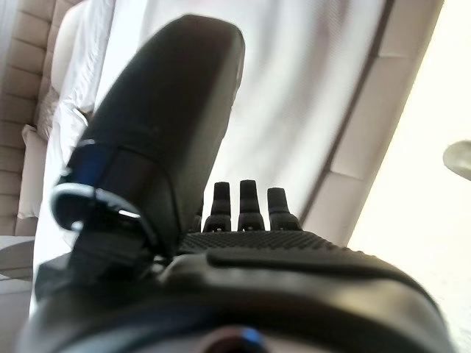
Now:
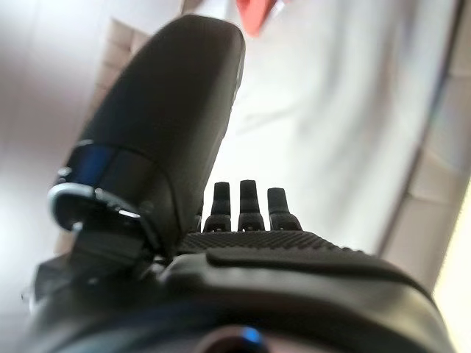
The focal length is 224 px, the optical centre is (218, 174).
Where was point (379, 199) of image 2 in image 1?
[304, 176]
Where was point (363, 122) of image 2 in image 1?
[294, 101]
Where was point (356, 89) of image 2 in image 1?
[290, 65]
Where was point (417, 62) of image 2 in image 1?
[348, 41]
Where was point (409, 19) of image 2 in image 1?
out of view
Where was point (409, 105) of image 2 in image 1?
[337, 85]
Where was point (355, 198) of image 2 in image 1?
[283, 175]
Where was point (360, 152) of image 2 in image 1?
[289, 131]
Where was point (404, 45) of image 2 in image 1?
[338, 21]
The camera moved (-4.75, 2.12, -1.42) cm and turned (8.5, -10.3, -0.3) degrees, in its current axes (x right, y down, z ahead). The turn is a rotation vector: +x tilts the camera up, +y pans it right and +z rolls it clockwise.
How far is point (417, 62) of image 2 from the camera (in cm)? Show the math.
In image 1: (348, 41)
Lens distortion: small
With the camera's turn undone = (348, 41) rotated by (-8.5, 10.3, 0.3) degrees = (396, 70)
Shift in x = 396 - 417 = -21 px
Pixels from centre = 396 - 218 = 178 px
Depth = (focal length × move right - pixels from centre × move ahead) / shift = (224 × (-4.75) - 178 × (-1.42)) / (-21) = (-1064 - (-252.76)) / (-21) = -811.24 / (-21) = 38.6 cm
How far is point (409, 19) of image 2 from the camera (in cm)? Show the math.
In image 1: out of view, so can't triangulate
Estimated depth ≈ 37.8 cm
